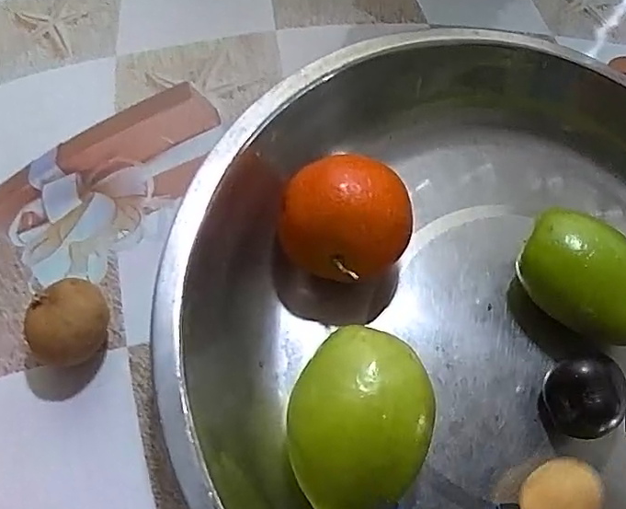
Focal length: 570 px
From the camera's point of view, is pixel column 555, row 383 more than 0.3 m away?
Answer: No
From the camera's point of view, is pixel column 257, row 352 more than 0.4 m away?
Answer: No
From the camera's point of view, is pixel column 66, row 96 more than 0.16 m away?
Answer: Yes
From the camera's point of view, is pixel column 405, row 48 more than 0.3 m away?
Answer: No
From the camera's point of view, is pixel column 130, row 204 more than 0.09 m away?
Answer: Yes
